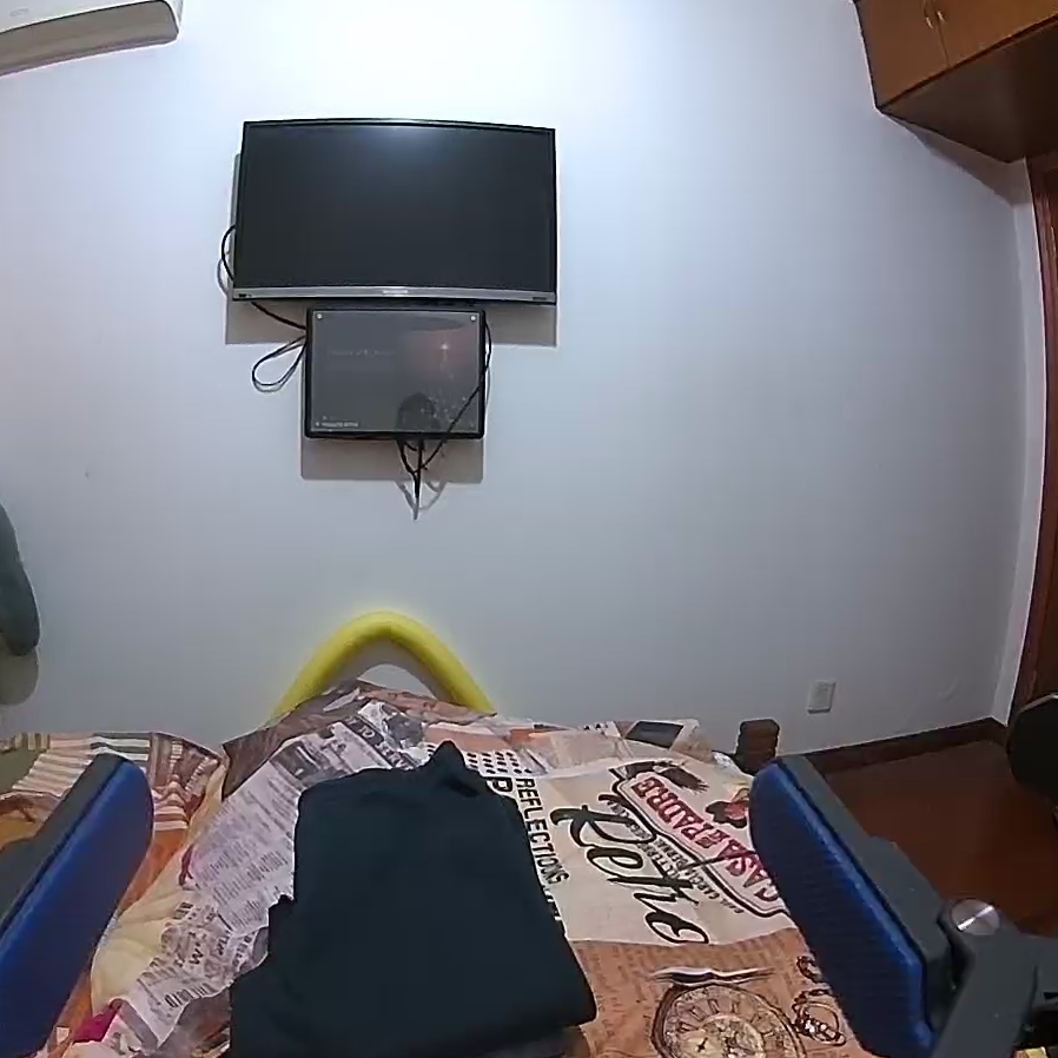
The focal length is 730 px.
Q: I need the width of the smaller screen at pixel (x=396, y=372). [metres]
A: ~0.410 m
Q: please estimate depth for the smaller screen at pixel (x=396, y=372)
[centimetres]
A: ~153.9 cm
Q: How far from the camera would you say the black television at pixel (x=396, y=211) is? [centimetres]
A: ~148.2 cm
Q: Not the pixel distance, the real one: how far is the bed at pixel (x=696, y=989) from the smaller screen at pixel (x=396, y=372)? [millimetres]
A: ~1329 mm
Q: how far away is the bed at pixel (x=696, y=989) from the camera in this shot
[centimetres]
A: ~49.0 cm
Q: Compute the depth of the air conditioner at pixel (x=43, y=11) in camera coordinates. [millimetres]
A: ~1201 mm
